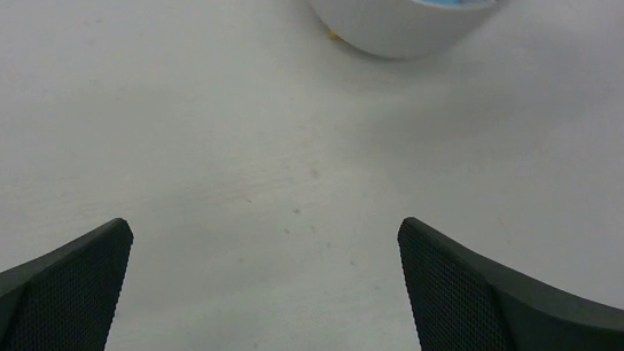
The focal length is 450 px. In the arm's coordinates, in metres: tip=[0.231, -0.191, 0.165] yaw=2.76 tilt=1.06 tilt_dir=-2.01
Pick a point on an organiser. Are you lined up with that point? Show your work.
Organiser: at (387, 23)
Spot straight below the gripper: (245, 265)
Gap right in the picture ~ 0.077 m
Gap up in the picture ~ 0.136 m
Picture right, in the arm's axes = (cos(yaw), sin(yaw)) = (cos(2.76), sin(2.76)) = (-0.928, 0.372)
Picture up, in the arm's axes = (-sin(yaw), cos(yaw)) = (-0.372, -0.928)
Move = gap right * picture right + gap up * picture up = 0.077 * (-0.928, 0.372) + 0.136 * (-0.372, -0.928) = (-0.122, -0.098) m
New position = tip + move = (0.231, -0.191) + (-0.122, -0.098) = (0.109, -0.289) m
Distance to move = sqrt((-0.122)**2 + (-0.098)**2) = 0.156 m
Lined up (within 0.02 m)? 0.156 >= 0.02, so no
